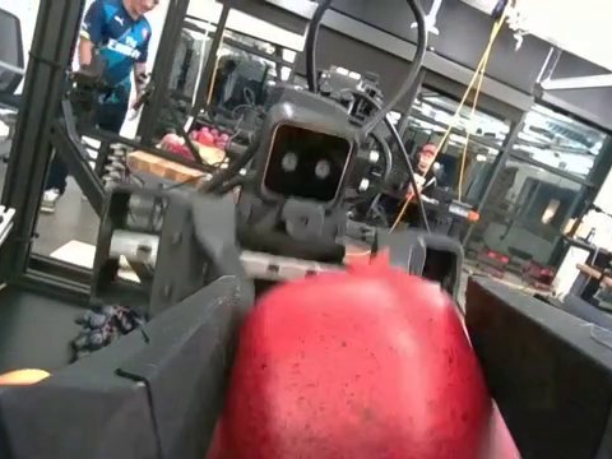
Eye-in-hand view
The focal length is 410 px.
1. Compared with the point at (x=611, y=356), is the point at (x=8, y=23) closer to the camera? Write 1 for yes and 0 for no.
0
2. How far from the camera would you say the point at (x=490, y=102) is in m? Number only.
4.54
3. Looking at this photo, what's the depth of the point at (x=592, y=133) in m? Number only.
4.73
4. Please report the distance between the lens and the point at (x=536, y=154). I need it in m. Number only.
4.79
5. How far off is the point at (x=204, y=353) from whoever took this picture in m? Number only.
0.08
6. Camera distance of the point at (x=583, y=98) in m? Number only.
4.62
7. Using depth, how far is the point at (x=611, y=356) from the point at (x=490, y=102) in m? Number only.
5.11
